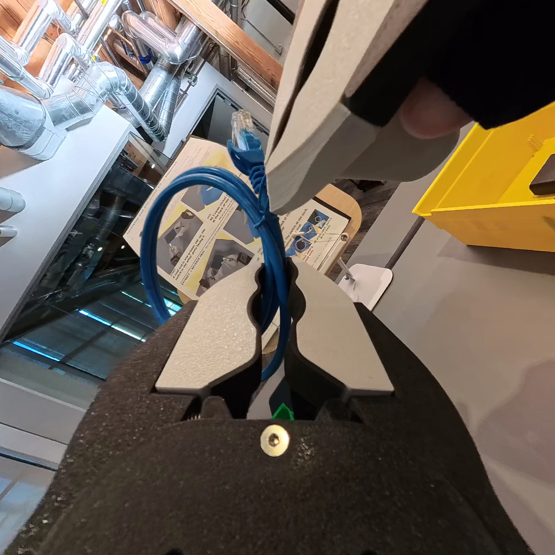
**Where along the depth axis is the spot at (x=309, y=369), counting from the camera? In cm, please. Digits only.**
6.8

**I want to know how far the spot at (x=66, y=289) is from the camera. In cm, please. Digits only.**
362.2

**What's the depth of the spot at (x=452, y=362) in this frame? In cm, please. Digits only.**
28.5

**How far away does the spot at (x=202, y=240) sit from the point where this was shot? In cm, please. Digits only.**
44.8

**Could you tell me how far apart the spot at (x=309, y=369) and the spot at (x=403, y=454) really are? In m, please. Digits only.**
0.028

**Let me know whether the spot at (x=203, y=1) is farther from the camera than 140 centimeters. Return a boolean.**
true

